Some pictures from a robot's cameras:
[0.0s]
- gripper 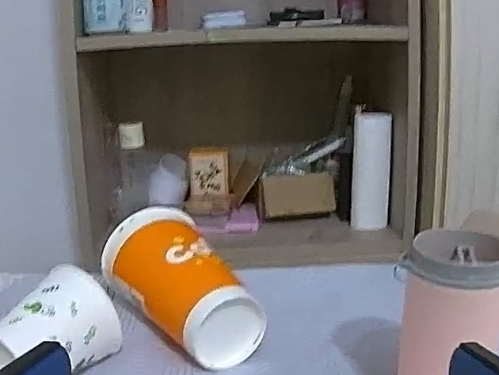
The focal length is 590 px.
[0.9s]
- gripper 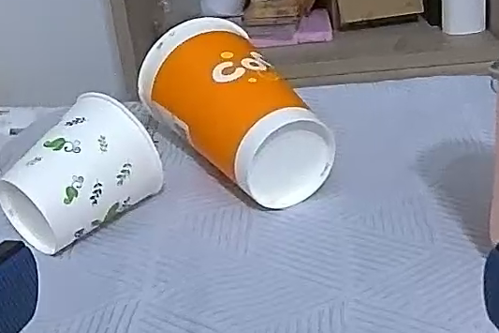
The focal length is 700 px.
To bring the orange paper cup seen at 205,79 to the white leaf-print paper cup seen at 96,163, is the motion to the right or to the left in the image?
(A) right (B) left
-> B
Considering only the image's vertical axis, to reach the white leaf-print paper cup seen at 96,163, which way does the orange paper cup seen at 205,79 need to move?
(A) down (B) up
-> A
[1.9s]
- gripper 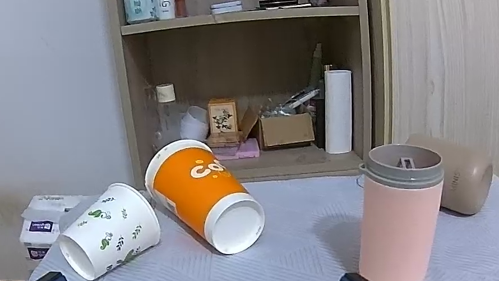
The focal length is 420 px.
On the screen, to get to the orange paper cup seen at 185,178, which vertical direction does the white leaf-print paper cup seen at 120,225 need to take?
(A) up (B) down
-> A
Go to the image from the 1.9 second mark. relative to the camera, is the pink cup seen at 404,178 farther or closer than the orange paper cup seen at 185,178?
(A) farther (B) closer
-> B
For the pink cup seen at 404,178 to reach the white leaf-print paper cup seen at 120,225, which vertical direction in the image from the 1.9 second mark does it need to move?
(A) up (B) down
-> B
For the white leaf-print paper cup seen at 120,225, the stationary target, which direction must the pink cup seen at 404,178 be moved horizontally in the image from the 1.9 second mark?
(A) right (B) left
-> B
